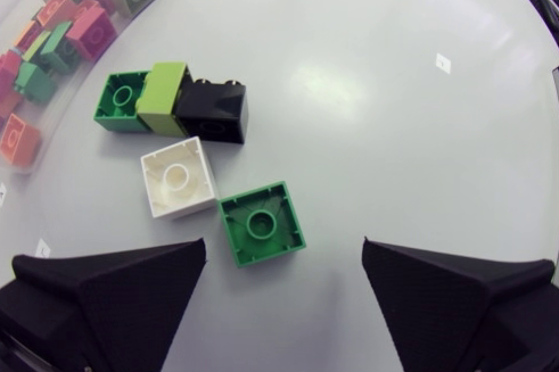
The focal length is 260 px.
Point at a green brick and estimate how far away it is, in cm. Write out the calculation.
Position in the image: (264, 233)
Edge pixels: (251, 191), (271, 257)
Size in the image = √((271 − 251)² + (257 − 191)²) = 69 px
True size ≈ 3.1 cm
Depth = focal length × true size / size in the image = 260 × 3.1 / 69 = 11.7 cm
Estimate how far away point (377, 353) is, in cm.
12.1
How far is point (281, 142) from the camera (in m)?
0.144
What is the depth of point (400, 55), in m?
0.167
